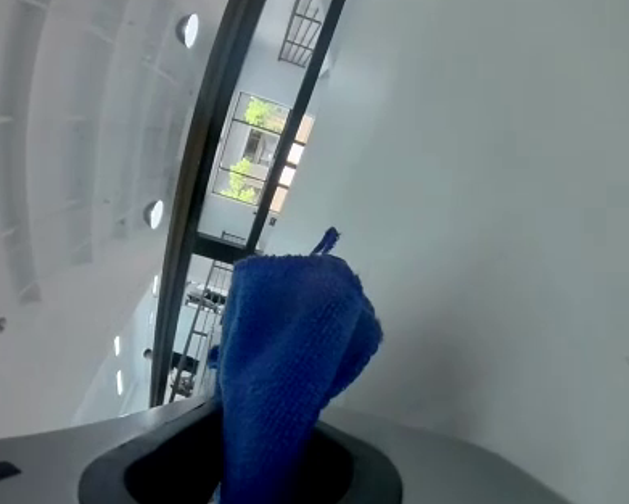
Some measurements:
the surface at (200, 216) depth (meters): 0.68
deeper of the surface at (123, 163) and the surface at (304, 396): surface at (123, 163)
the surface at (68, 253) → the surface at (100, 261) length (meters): 0.75
